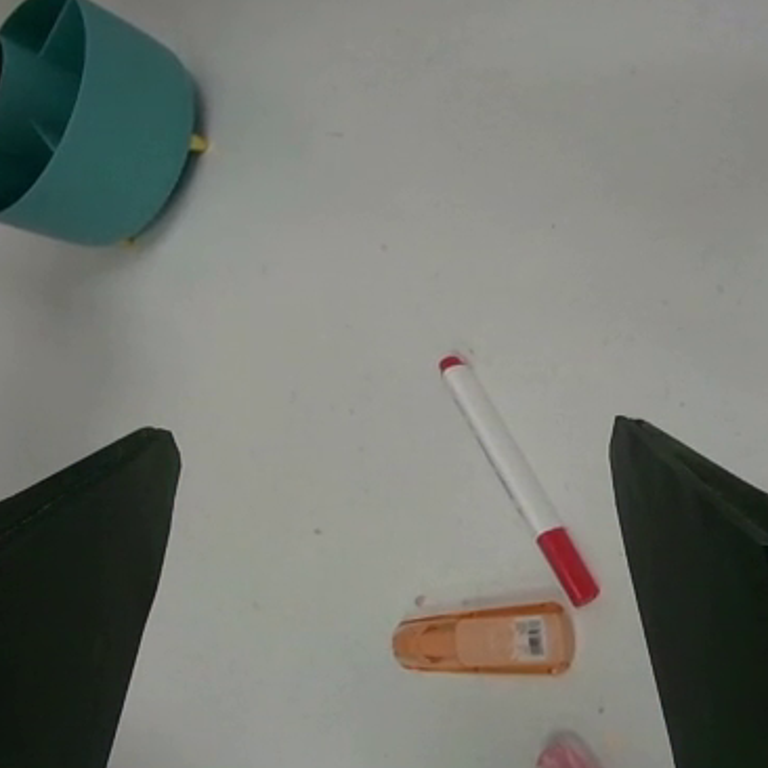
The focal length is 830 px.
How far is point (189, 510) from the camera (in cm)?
47.8
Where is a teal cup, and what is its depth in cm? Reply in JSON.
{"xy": [74, 156], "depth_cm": 46.4}
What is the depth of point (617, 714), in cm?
31.2
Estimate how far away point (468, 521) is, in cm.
36.7
